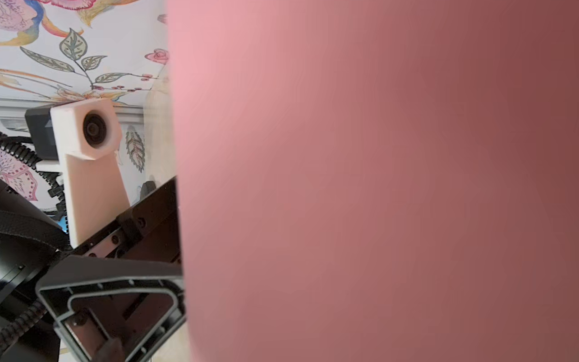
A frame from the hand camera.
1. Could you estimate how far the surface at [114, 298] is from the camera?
About 13.1 cm from the camera.
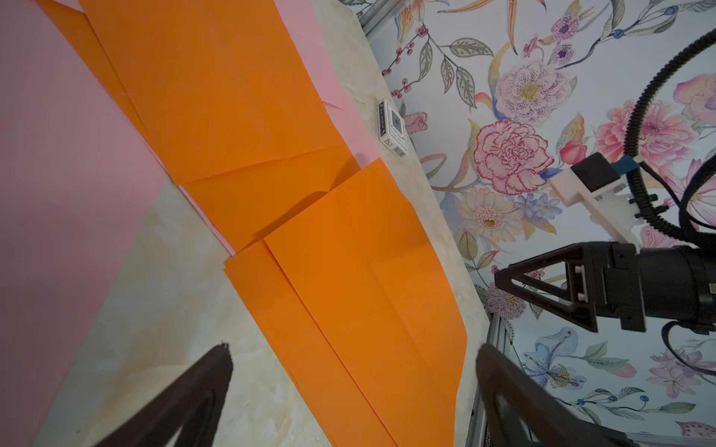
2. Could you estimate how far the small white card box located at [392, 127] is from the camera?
About 44.4 cm from the camera.
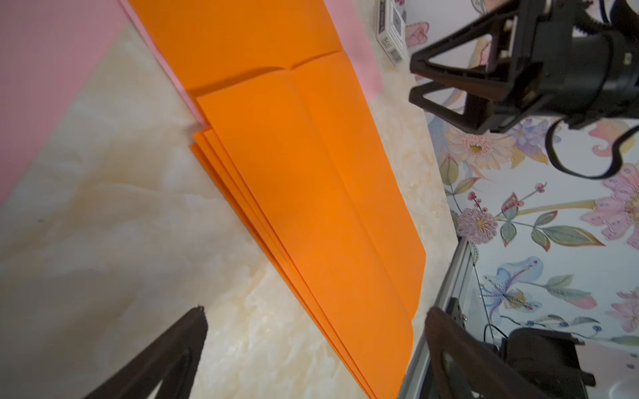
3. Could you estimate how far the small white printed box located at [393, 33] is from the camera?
About 36.3 cm from the camera.
